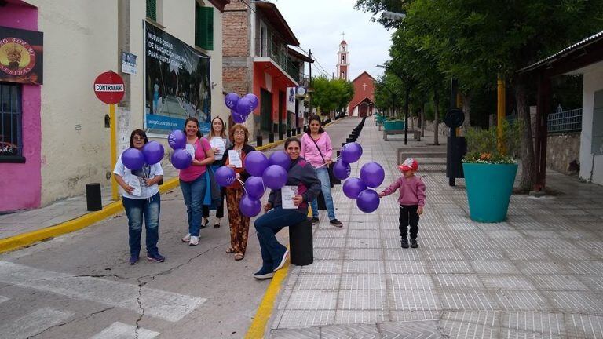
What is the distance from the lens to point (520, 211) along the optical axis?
27.6 ft

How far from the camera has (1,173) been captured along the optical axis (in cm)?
911

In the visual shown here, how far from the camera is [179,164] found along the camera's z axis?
6539mm

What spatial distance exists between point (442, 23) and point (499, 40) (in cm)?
109

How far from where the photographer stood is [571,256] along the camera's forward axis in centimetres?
587

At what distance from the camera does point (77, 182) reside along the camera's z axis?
10.8 m

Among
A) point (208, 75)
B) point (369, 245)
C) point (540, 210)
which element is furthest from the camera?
point (208, 75)

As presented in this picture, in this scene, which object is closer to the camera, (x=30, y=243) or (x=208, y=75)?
(x=30, y=243)

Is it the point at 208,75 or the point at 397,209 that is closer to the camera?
the point at 397,209

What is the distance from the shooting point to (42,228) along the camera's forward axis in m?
7.82

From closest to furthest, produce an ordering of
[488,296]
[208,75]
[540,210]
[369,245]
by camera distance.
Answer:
[488,296], [369,245], [540,210], [208,75]

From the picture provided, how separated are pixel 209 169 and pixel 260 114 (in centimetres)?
2208

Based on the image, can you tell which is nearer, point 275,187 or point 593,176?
point 275,187

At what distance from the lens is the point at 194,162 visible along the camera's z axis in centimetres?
684

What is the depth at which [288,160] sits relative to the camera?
5383mm

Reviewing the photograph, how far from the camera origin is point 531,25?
9094 mm

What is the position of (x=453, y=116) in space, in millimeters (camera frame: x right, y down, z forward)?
(3460, -1207, 11523)

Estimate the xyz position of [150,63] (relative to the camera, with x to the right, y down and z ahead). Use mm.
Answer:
(-4279, -3012, 14328)

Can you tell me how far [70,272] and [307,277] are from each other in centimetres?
284

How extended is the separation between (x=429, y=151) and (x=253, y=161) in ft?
33.4

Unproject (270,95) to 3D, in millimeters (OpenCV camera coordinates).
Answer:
(-2001, -4788, 32656)

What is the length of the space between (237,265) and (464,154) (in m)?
6.73

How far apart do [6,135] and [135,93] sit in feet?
15.8
